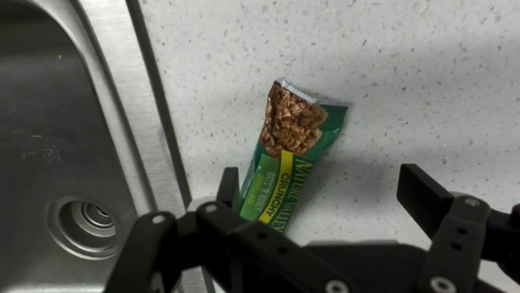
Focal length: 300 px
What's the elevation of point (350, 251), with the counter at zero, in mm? 120
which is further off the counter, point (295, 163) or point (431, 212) point (431, 212)
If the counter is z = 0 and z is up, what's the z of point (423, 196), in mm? 73
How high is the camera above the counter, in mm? 191
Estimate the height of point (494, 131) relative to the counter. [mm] 0
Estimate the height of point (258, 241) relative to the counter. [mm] 123
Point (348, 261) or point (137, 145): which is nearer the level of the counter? point (137, 145)
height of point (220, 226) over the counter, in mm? 112
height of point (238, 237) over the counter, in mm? 121
